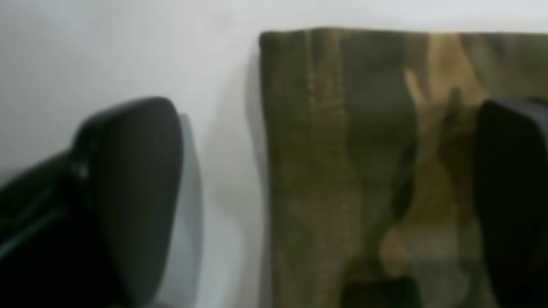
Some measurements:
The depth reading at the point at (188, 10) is 4.7 inches.
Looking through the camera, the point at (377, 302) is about 4.2 inches away.
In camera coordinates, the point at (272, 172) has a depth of 4.6 inches.
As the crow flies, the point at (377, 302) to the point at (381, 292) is 0.1 inches.
